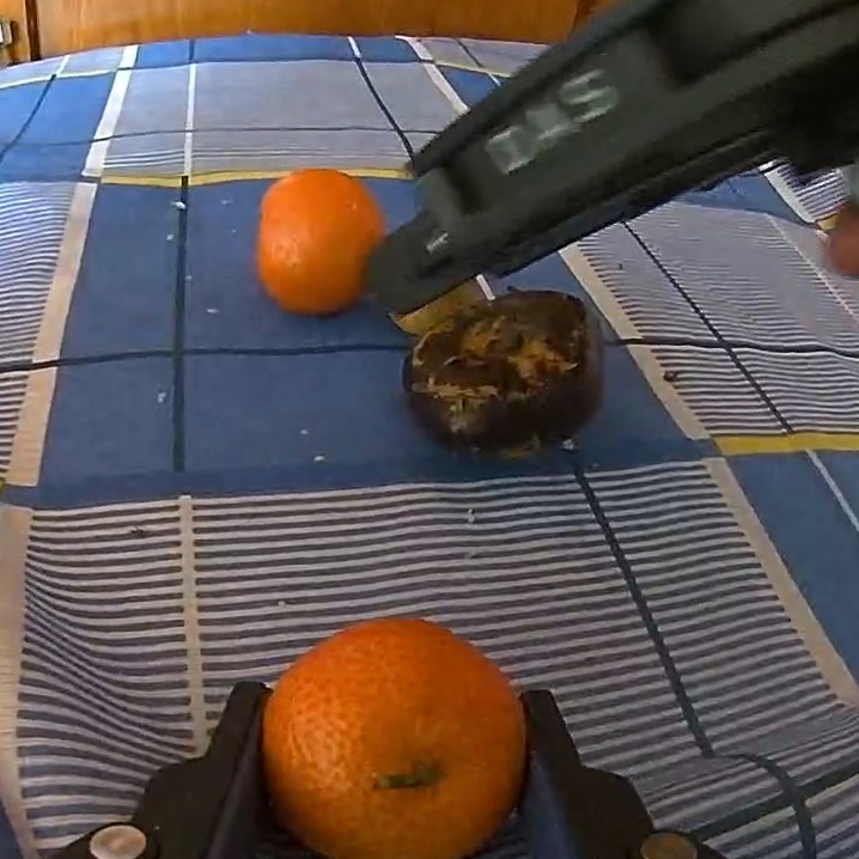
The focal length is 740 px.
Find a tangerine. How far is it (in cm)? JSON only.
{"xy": [391, 730], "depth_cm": 9.5}
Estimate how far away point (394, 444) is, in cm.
17.6
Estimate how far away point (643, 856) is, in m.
0.072
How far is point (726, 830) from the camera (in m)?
0.099
